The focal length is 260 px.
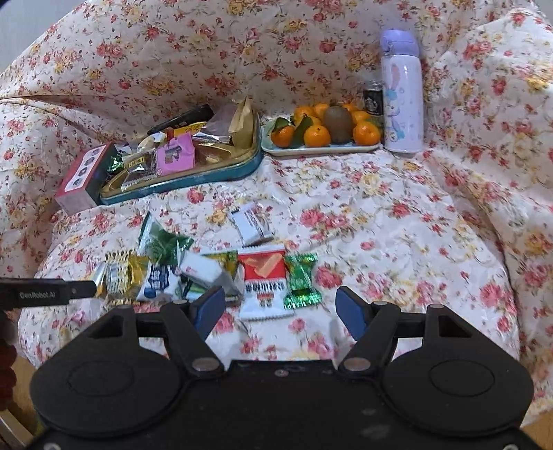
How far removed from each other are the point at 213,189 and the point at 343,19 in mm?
333

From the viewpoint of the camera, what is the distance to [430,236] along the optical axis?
9.88 inches

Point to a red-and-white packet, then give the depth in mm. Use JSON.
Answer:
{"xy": [264, 286], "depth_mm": 234}

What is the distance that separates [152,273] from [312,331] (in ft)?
0.55

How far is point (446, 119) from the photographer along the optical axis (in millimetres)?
315

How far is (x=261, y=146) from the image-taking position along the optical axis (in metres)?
0.39

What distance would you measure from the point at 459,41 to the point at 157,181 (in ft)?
1.71

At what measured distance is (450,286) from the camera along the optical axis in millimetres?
208

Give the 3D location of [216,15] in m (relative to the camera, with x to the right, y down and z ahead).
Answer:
(-0.106, -0.334, 0.294)

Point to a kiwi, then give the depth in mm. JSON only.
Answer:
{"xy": [338, 124], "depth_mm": 370}

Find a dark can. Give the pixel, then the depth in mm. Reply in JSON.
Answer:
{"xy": [373, 100], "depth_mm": 373}

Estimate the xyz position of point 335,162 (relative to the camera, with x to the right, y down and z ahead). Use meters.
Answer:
(0.074, -0.093, 0.357)

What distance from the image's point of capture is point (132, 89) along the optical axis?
0.39 metres

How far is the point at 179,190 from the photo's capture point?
356 mm

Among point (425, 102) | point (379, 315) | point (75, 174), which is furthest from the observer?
point (75, 174)

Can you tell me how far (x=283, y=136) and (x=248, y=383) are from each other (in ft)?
1.22

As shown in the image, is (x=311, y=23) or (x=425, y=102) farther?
(x=425, y=102)

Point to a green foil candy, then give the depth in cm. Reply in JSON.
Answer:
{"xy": [301, 281], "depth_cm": 23.0}

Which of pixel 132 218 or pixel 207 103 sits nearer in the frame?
pixel 132 218

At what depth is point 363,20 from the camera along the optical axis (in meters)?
0.29

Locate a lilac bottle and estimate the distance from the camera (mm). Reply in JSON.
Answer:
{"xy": [402, 93], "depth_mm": 307}

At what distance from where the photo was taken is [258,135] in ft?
1.30
